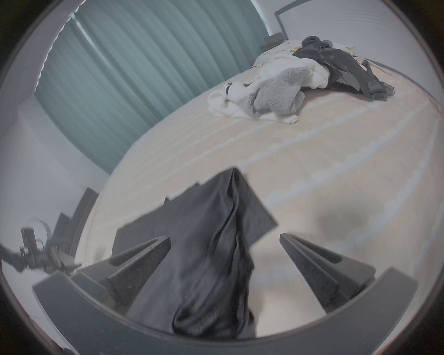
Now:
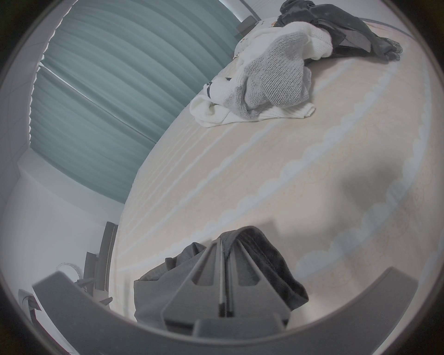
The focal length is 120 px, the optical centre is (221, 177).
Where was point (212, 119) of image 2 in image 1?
[224, 111]
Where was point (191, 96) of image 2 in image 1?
[202, 87]
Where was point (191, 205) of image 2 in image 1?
[195, 167]
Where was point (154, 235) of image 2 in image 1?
[151, 192]
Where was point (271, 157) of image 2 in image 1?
[261, 142]
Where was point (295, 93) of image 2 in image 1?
[286, 106]
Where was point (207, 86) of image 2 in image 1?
[227, 85]
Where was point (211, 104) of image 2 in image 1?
[226, 99]
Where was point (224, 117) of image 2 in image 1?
[234, 112]
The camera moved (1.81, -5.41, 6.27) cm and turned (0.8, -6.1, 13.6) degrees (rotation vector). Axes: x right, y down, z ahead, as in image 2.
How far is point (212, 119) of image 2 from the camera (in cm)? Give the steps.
In image 1: (224, 111)
Lens distortion: too large to triangulate
Depth ≈ 24.7 cm
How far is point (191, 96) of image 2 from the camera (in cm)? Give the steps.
In image 1: (202, 87)
Lens distortion: too large to triangulate
Depth ≈ 114.7 cm
